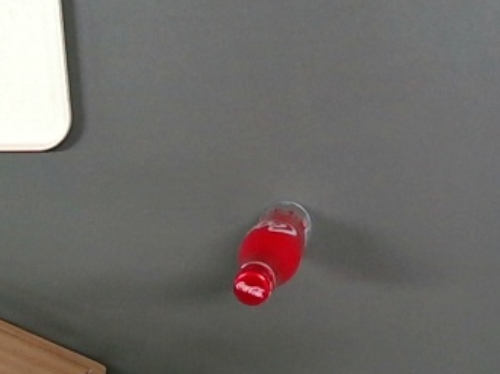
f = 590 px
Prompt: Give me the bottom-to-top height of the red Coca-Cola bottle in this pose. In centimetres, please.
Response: It stands 18.4 cm high.

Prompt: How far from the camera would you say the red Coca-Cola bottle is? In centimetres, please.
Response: It's roughly 47.3 cm from the lens.

